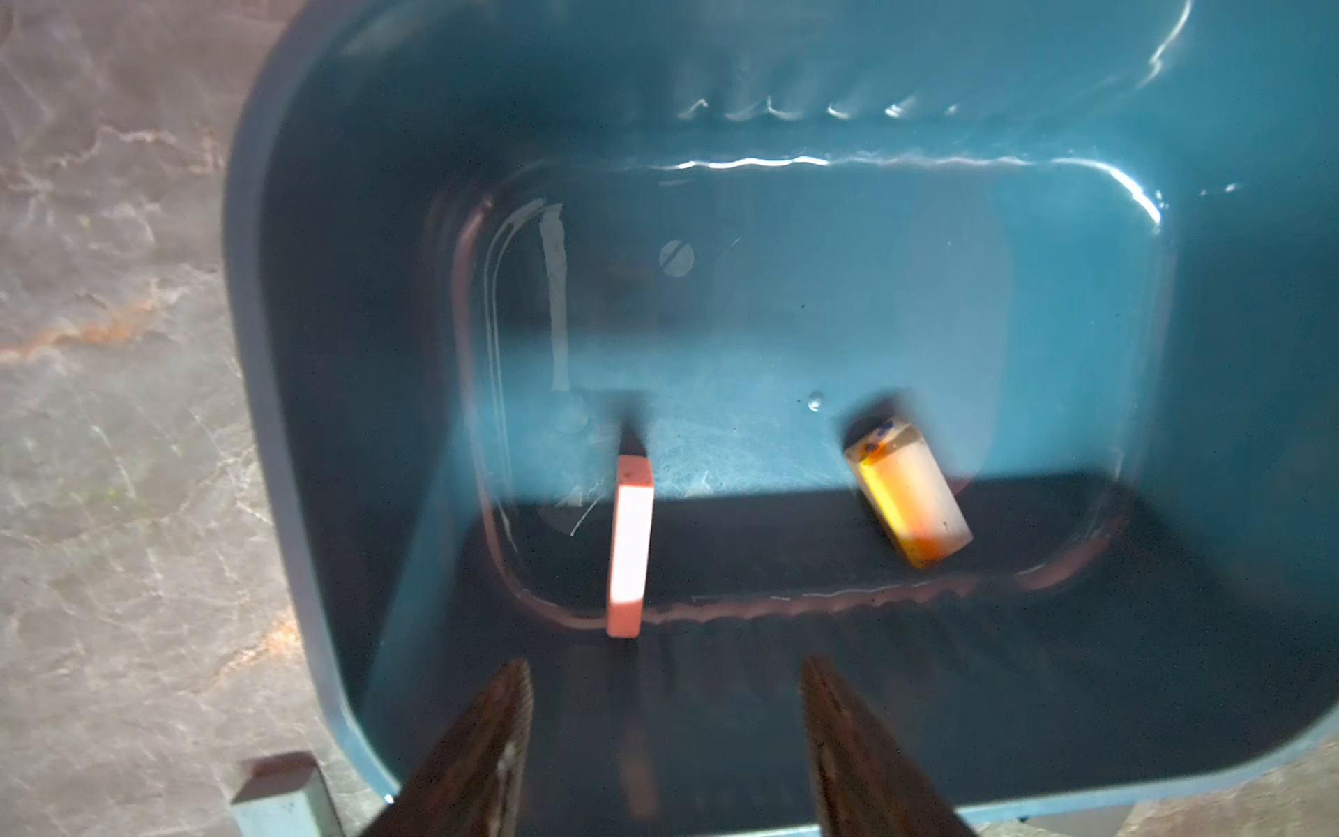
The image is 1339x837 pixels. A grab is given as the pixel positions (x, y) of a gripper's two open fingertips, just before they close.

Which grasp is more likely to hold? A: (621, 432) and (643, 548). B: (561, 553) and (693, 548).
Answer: B

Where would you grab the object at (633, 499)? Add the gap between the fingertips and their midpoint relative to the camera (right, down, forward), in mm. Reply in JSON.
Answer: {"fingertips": [[576, 527], [679, 536]], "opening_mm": 33, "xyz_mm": [-11, 35, 150]}

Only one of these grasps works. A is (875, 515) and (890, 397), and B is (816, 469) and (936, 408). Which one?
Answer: B

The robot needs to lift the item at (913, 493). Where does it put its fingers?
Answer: [[841, 528], [958, 455]]

